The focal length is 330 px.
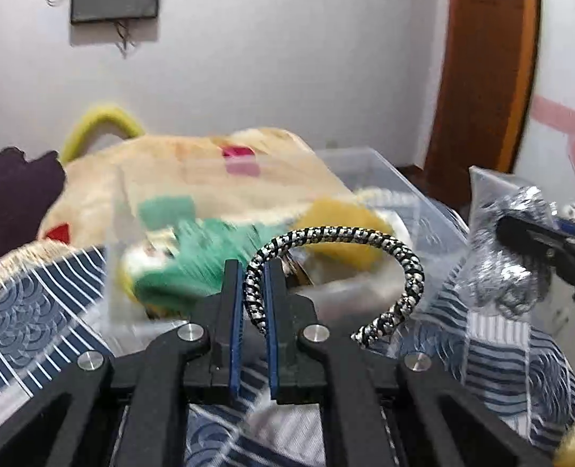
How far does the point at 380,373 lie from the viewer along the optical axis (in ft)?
0.24

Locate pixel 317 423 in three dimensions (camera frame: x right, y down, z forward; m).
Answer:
(0.023, 0.128, 0.191)

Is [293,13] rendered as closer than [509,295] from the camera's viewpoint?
No

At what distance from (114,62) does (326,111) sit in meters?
1.19

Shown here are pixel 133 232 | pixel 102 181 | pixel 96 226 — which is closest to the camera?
pixel 133 232

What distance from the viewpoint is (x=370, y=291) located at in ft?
0.65

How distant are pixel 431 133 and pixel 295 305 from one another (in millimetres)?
2452

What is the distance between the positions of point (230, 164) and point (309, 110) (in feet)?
5.26

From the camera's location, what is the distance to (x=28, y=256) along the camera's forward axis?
0.26 metres

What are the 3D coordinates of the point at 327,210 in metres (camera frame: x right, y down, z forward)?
(0.027, -0.015, 0.222)

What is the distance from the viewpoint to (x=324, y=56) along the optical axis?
159.7 cm

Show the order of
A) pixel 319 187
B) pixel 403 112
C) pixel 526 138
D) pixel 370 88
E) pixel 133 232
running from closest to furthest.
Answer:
pixel 133 232 < pixel 319 187 < pixel 526 138 < pixel 370 88 < pixel 403 112

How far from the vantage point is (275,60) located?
1493 mm

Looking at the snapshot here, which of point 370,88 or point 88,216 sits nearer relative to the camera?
point 88,216

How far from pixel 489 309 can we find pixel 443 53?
2.38 m

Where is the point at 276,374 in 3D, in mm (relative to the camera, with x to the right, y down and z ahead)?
(-2, 34, 73)

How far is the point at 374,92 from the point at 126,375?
211.9 centimetres

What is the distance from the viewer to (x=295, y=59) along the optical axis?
5.030 ft

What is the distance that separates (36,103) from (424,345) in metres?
1.62

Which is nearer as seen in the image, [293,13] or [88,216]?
[88,216]

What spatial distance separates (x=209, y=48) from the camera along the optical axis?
131.4 centimetres

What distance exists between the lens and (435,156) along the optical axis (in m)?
2.19

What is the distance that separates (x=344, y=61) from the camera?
1.67 meters
